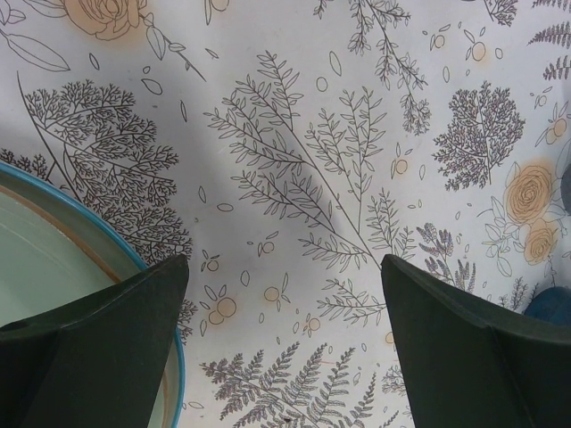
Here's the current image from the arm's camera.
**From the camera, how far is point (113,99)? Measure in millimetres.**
139

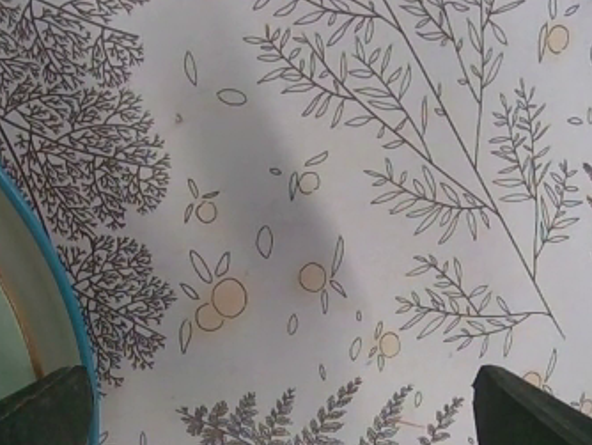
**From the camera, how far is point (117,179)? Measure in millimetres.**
173

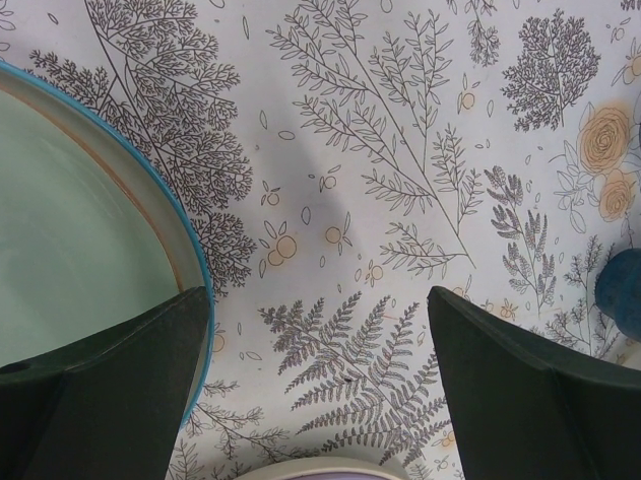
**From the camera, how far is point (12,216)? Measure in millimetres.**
143

